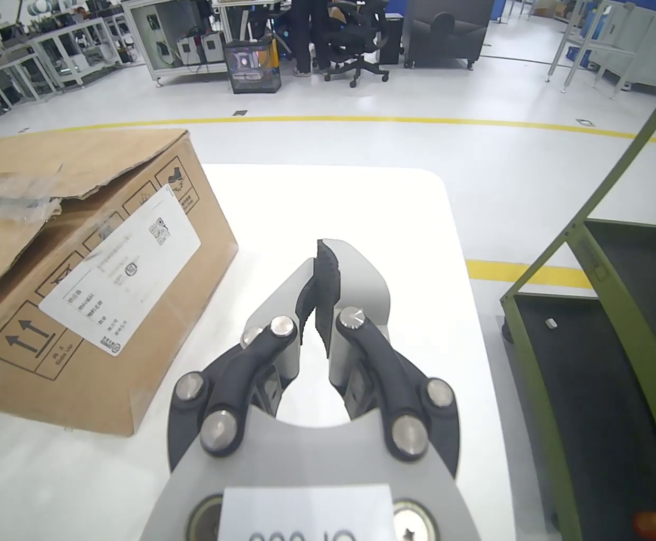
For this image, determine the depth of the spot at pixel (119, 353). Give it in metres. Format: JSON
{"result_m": 0.189}
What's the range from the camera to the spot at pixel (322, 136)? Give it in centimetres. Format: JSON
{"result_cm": 178.4}
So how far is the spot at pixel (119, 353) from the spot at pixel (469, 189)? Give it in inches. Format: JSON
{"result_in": 62.8}
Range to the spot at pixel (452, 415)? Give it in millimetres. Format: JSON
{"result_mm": 65}
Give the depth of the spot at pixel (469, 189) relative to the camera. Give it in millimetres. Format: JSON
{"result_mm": 1376}
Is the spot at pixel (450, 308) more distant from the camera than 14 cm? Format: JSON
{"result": true}
